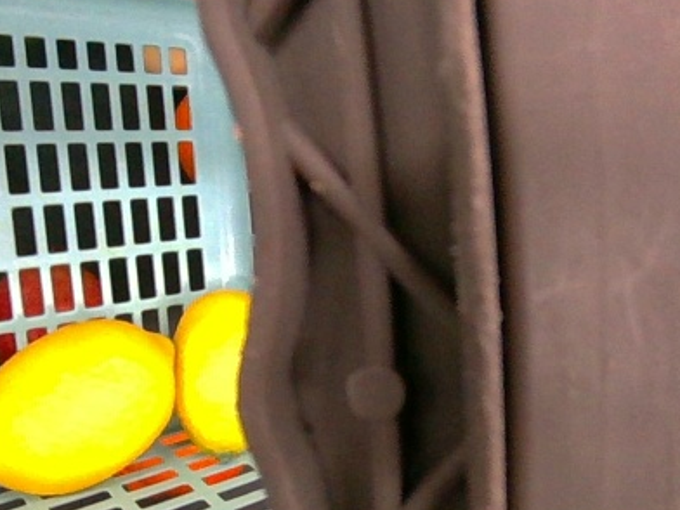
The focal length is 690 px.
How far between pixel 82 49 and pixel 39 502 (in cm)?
19.3

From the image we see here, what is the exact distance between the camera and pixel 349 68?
0.231ft

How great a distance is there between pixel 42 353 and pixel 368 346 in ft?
0.750

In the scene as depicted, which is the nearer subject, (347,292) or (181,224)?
(347,292)

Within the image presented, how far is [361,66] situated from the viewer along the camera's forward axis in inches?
2.77

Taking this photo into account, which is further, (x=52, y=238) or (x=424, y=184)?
(x=52, y=238)

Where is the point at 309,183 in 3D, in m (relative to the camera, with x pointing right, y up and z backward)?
(-0.003, 0.007, -0.072)

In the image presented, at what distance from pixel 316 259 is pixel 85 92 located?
269 mm

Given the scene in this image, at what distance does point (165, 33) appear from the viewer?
32.1cm

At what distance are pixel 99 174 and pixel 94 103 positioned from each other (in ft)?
0.110

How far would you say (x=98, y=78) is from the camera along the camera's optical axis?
0.314 meters

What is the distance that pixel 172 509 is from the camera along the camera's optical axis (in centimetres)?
26.5

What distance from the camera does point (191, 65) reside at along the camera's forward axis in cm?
33.1

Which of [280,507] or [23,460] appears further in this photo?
[23,460]

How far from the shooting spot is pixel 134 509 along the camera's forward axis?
264mm

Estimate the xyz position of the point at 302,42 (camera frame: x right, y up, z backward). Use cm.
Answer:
(-0.4, 2.2, -7.4)

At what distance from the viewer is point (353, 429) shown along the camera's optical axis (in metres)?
0.074

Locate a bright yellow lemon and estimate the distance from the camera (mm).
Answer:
(66,403), 259 mm
